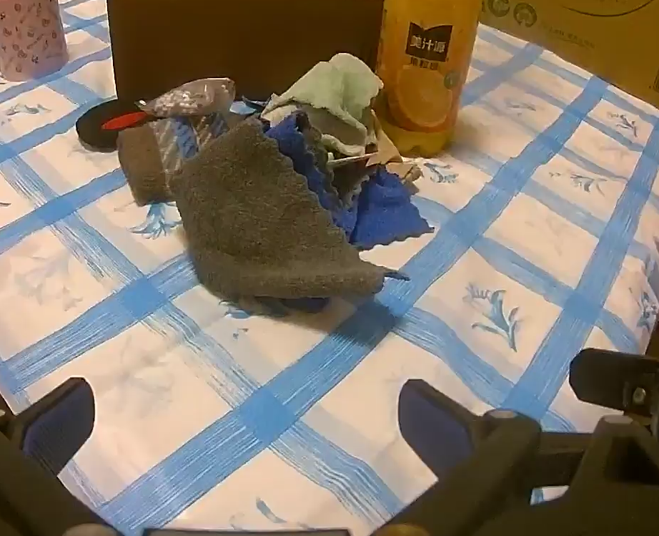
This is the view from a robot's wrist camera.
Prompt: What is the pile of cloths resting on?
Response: The pile of cloths is on a blue and white checked tablecloth.

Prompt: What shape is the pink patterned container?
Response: Roughly cylindrical

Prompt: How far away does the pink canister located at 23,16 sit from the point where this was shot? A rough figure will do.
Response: 465 mm.

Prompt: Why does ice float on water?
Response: Ice floats because it is less dense than liquid water.

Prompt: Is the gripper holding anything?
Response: No, the gripper is not holding anything.

